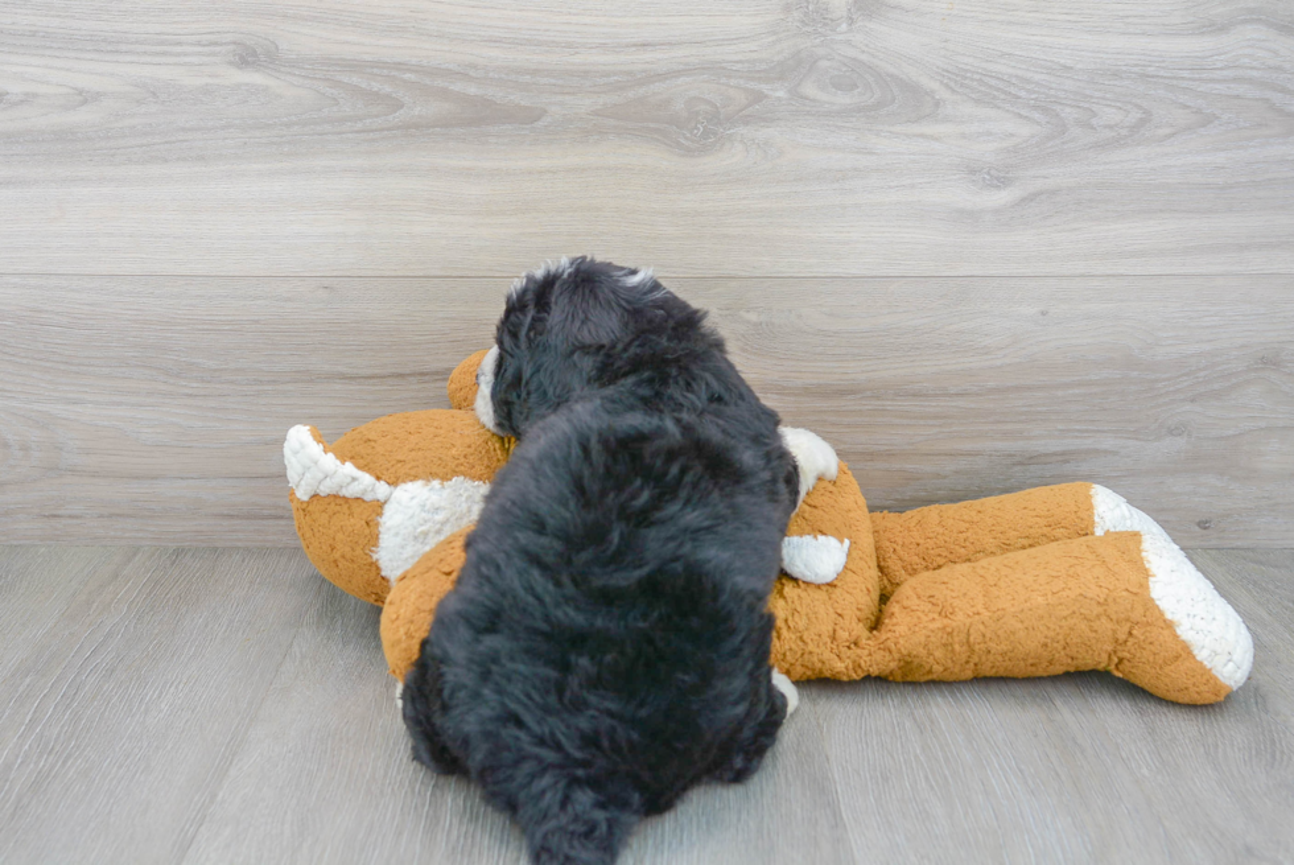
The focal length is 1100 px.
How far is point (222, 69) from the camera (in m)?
0.757
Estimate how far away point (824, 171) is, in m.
0.777
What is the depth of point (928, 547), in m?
0.767
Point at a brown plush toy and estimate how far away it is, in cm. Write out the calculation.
Position in the image: (832, 563)
Opposite edges: (291, 497), (1248, 635)
Size in the image = sqrt((1248 - 291)^2 + (635 - 497)^2) = 967 px
Real size ≈ 61.0 cm
Depth = focal length * real size / size in the image = 1100 * 61.0 / 967 = 69.4 cm
